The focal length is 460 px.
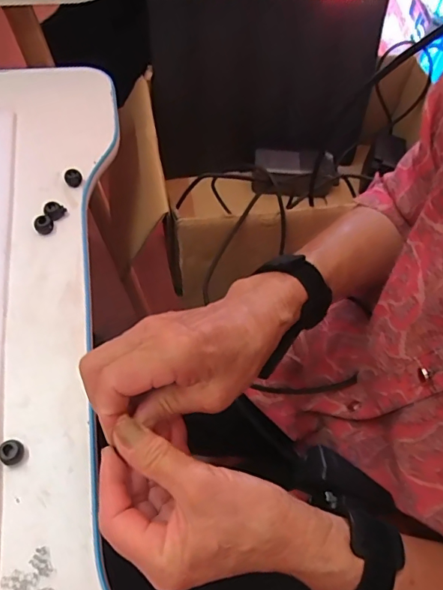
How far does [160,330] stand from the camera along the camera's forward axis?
272 millimetres

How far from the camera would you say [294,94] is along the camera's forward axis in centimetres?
72.7

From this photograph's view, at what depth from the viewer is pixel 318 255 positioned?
1.176ft

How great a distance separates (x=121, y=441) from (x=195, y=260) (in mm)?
326

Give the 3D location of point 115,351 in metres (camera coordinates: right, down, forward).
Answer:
(-0.065, 0.035, 0.280)

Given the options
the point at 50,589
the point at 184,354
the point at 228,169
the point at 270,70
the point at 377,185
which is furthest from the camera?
the point at 228,169

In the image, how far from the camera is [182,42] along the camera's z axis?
0.644 metres

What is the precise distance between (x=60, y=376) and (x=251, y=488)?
19.4 cm

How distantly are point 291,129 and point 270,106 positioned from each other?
1.93 inches

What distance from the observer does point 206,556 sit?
237 millimetres

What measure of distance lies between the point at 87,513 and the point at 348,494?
0.601ft

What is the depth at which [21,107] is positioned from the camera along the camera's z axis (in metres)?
0.550

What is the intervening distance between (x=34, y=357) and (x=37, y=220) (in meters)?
0.146

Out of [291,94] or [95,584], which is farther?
[291,94]

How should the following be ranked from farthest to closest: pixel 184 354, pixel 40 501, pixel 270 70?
pixel 270 70, pixel 40 501, pixel 184 354

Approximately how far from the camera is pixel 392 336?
1.082 feet

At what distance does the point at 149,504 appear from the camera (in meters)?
0.289

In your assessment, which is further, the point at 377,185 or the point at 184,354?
the point at 377,185

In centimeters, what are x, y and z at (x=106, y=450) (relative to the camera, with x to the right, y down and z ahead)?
(-7.2, 9.8, 28.3)

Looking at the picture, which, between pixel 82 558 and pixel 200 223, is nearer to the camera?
pixel 82 558

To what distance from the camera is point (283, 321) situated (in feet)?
1.018

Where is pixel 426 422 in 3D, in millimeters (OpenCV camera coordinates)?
(141, 88, 311)

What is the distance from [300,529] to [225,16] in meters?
0.647
